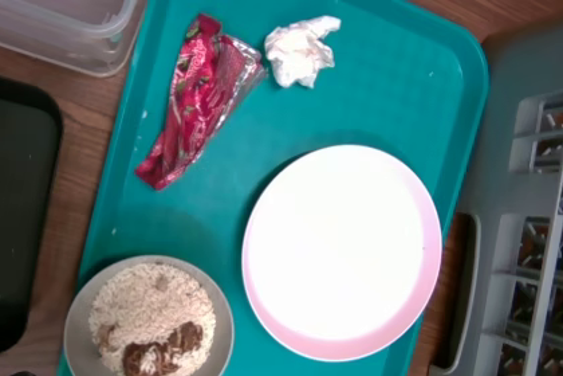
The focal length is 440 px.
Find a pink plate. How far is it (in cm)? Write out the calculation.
Pixel: (342, 241)
Endpoints: (341, 145), (341, 360)
Size in pixels = 360 − 145 = 215 px
Real size ≈ 18.9 cm
Distance = focal length × real size ÷ size in pixels = 440 × 18.9 ÷ 215 = 38.7 cm
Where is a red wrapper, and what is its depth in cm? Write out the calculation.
Pixel: (217, 67)
Endpoints: (136, 172), (235, 39)
Size in pixels = √((235 − 136)² + (172 − 39)²) = 166 px
Real size ≈ 12.5 cm
Distance = focal length × real size ÷ size in pixels = 440 × 12.5 ÷ 166 = 33.1 cm
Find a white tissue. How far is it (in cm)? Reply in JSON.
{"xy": [298, 53], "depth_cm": 33.6}
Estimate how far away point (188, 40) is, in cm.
33.0
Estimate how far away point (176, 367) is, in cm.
34.0
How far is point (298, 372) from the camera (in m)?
0.397
